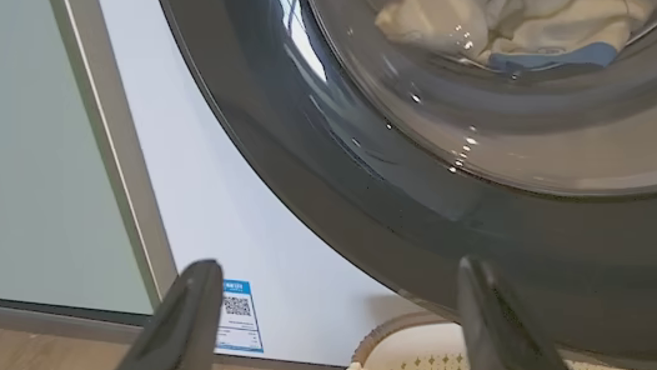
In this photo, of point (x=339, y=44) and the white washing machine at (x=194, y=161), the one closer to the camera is point (x=339, y=44).
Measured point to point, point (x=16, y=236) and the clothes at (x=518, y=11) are 527 millimetres apart.
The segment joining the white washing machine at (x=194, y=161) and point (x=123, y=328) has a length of 335 millimetres.
